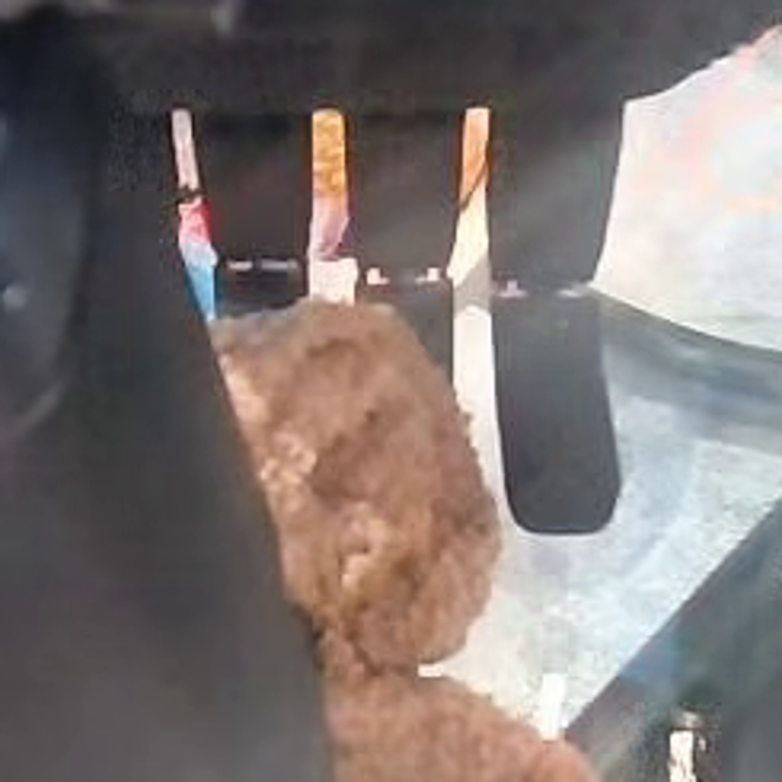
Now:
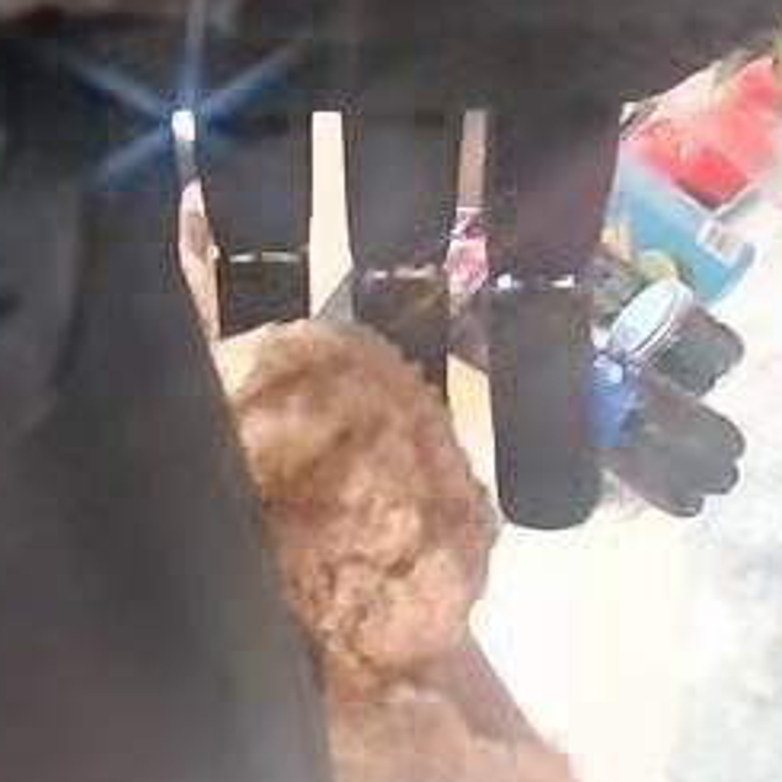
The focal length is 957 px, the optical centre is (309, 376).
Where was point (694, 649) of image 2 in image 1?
hidden
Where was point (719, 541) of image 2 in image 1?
hidden
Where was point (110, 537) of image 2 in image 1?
on the gripper
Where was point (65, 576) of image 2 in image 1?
on the gripper
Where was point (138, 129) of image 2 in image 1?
on the gripper
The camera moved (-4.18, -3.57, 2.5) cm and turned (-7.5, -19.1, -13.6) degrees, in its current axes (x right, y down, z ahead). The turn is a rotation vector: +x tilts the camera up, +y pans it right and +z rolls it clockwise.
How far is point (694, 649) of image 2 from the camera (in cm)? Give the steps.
Match in image 1: hidden, so can't triangulate
Depth by eye ≈ 45.0 cm
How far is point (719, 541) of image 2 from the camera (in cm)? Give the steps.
Match in image 1: hidden, so can't triangulate
Depth by eye ≈ 49.0 cm
